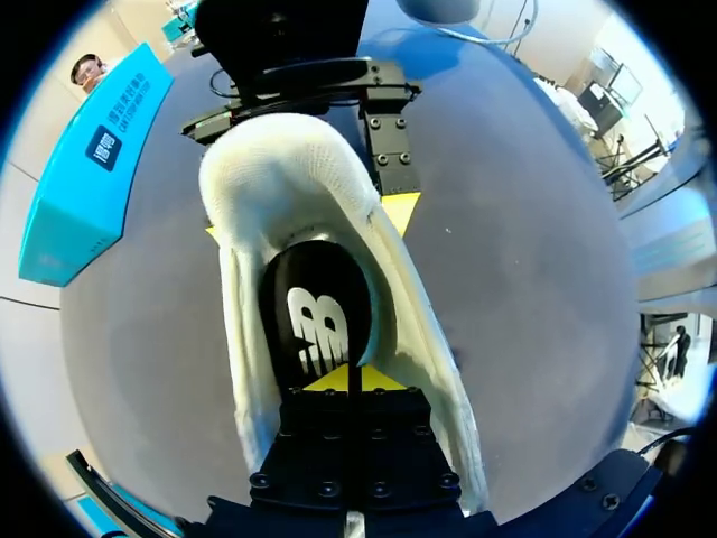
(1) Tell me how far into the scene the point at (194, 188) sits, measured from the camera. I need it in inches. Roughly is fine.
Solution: 7 inches.
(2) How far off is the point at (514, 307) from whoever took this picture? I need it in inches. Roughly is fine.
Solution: 6 inches.
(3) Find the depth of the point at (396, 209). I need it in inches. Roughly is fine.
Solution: 4 inches.
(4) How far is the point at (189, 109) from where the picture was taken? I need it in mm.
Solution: 208 millimeters.
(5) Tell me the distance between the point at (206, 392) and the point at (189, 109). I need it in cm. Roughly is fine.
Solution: 35 centimeters.
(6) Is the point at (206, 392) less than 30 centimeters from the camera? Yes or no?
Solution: Yes.
